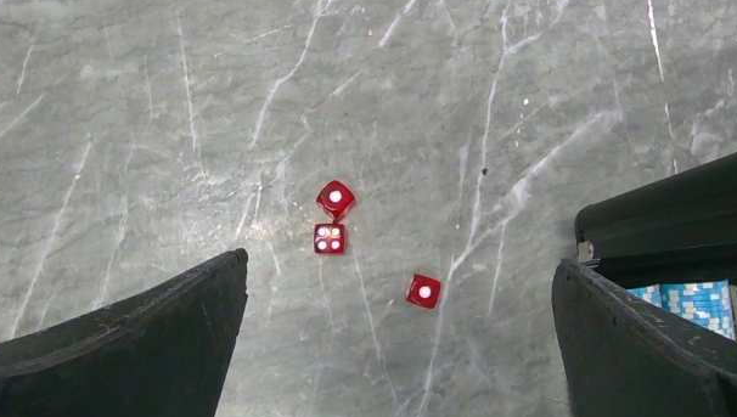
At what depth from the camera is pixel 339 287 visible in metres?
0.322

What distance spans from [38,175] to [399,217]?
0.213 metres

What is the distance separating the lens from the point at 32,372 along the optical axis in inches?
2.85

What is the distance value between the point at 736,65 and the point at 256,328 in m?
0.372

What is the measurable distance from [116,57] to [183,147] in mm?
69

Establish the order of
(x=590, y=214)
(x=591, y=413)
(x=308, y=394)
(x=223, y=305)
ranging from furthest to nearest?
1. (x=308, y=394)
2. (x=590, y=214)
3. (x=223, y=305)
4. (x=591, y=413)

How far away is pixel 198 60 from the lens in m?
0.334

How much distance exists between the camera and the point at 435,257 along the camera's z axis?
12.83 inches

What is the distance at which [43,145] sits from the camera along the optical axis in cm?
32.6

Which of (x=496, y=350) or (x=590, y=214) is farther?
(x=496, y=350)

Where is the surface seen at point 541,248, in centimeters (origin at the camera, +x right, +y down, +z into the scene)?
(11.2, 2.6, 32.9)

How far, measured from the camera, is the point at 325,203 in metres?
0.316

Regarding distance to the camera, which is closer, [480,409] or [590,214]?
[590,214]

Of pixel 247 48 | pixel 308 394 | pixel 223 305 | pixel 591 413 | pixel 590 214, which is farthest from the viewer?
pixel 247 48

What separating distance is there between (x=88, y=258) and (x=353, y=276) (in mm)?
153

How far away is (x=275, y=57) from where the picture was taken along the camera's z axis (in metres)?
0.336

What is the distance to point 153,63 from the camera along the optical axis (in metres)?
0.333

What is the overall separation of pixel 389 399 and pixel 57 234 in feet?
0.711

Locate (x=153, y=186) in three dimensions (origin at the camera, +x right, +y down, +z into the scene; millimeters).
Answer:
(-127, -13, 325)

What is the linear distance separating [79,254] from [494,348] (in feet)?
0.827

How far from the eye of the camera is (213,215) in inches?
12.78

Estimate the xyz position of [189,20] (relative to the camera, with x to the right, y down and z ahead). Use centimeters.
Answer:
(-11.1, -11.8, 33.7)

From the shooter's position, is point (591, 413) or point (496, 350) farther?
point (496, 350)
